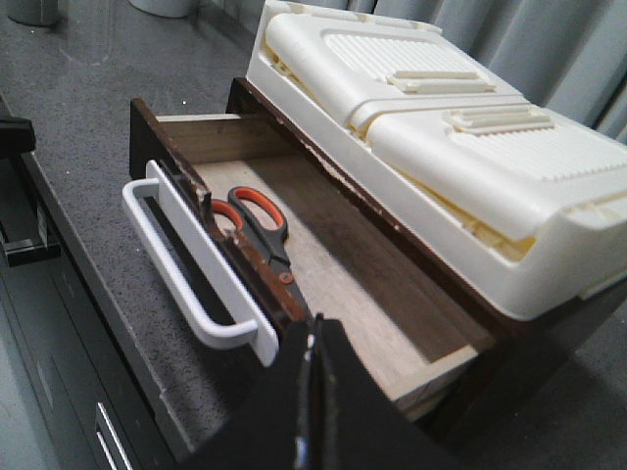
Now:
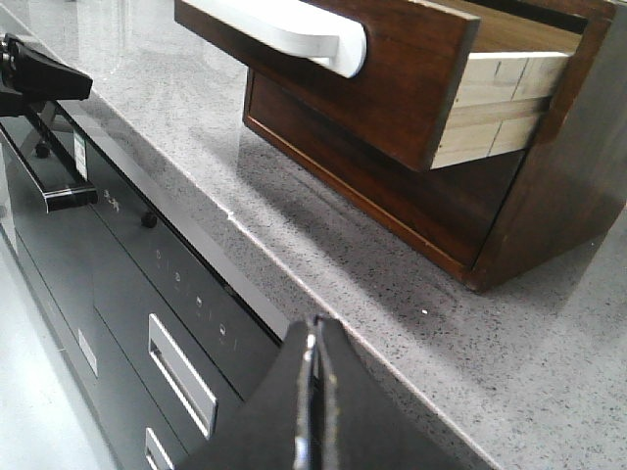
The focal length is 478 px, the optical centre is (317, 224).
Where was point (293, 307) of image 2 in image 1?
out of view
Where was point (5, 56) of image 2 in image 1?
out of view
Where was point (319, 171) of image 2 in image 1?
hidden
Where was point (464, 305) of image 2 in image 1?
out of view
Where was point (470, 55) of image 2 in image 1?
hidden
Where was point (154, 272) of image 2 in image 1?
[101, 372]
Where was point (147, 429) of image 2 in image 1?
out of view
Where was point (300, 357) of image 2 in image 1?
on the gripper
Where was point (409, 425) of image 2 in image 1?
on the gripper
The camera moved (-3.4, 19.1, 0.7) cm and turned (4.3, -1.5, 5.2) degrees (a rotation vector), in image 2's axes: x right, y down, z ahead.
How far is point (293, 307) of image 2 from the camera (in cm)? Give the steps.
In image 1: out of view, so can't triangulate
Estimated depth ~ 34.4 cm
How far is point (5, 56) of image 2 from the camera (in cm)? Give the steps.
In image 1: out of view, so can't triangulate
Estimated depth ~ 39.0 cm
